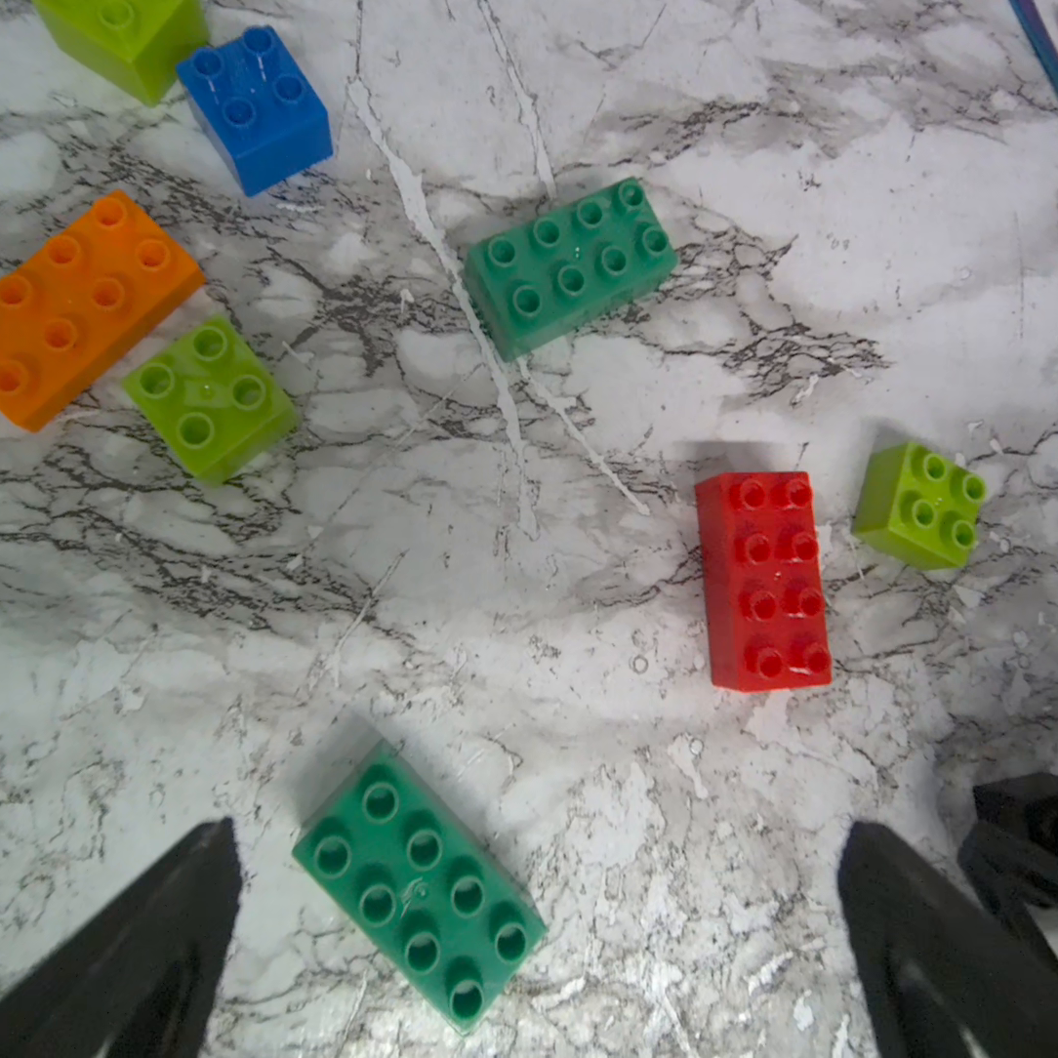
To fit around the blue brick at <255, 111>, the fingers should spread 3.3 centimeters.
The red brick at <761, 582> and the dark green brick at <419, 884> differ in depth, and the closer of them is the dark green brick.
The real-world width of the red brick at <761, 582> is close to 3.5 centimeters.
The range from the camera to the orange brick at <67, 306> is 18.0 centimeters.
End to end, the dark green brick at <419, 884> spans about 6.3 centimeters.
